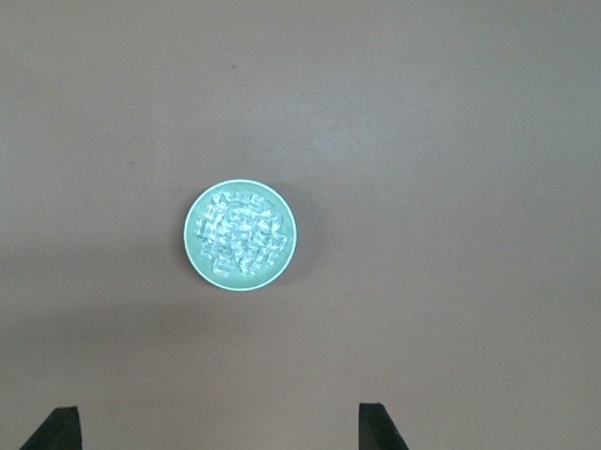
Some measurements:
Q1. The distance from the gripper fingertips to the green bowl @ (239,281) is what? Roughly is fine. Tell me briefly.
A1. 43 cm in a straight line.

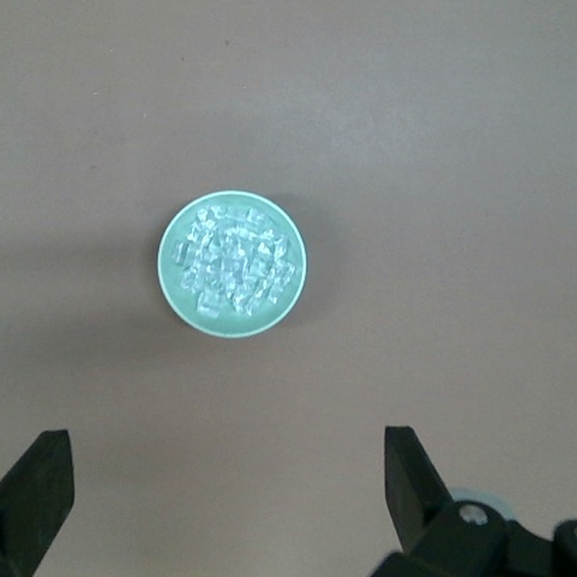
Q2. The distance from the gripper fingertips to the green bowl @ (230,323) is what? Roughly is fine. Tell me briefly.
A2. 36 cm in a straight line.

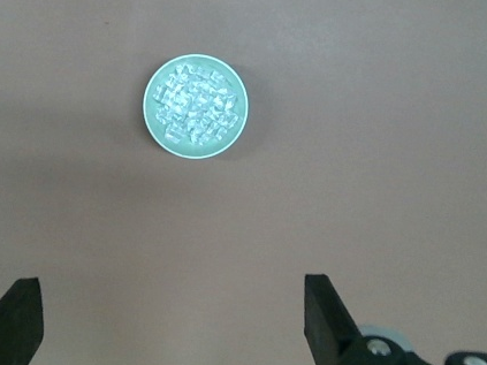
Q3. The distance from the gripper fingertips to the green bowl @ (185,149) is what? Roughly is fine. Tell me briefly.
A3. 44 cm in a straight line.

